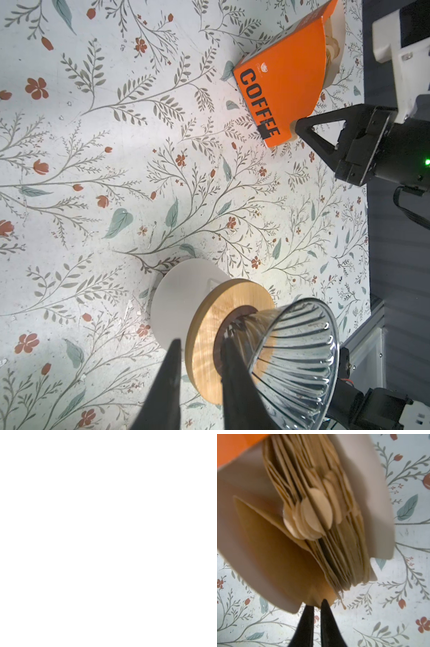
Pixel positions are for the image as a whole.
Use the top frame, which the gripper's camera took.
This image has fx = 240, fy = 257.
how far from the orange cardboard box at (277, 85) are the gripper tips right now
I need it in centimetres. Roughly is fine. Estimated at 29 cm.
